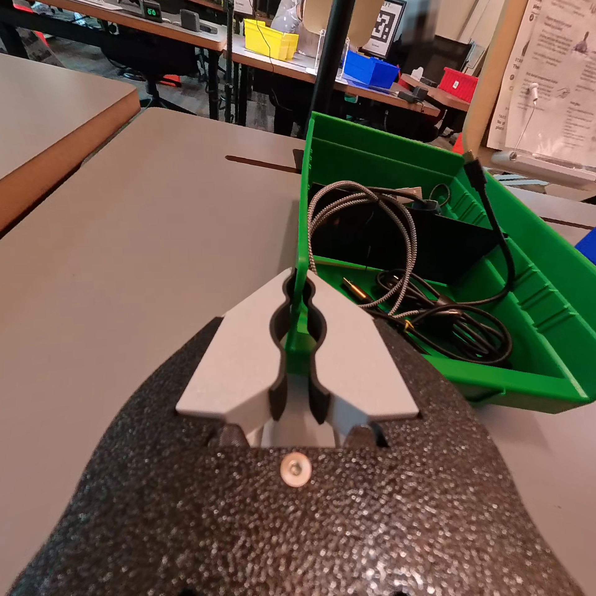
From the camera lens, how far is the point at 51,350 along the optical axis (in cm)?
15.8

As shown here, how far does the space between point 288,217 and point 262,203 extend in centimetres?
4.3

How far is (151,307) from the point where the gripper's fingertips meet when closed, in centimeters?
12.3

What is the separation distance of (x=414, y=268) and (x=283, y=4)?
2182mm

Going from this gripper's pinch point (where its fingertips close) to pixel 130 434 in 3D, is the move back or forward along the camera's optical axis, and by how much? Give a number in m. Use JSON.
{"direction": "back", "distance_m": 0.093}

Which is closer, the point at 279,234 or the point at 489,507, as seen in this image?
the point at 489,507

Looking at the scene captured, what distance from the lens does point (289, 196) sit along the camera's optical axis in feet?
1.184

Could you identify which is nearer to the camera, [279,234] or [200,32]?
[279,234]

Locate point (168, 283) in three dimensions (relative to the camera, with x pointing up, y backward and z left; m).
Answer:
(0.013, -0.213, 0.110)

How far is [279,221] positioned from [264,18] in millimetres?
2830

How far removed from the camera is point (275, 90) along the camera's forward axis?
4.500 ft

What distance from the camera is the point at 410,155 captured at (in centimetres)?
31.3

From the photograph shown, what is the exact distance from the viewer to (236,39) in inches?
58.48

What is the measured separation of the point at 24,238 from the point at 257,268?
0.636ft

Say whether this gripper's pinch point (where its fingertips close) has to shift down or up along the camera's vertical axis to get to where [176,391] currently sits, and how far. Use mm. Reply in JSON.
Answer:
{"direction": "down", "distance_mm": 40}

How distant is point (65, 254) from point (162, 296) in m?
0.091

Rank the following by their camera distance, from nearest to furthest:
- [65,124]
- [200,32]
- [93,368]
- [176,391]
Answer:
[176,391], [93,368], [65,124], [200,32]

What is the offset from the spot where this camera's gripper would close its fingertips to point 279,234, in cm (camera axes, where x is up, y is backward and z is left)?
(6.0, -14.2, 2.2)

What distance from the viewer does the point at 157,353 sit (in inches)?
6.77

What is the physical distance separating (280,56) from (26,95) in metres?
1.471

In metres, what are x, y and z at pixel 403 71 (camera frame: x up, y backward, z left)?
(2.003, -2.209, -0.934)

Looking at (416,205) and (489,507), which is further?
(416,205)

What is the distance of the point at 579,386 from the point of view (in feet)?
0.547

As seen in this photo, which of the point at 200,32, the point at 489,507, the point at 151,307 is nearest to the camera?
the point at 489,507

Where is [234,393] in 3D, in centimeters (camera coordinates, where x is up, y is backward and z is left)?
(-2.6, -6.9, 1.8)

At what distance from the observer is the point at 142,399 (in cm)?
6.7

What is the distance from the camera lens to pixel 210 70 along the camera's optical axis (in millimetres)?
1460
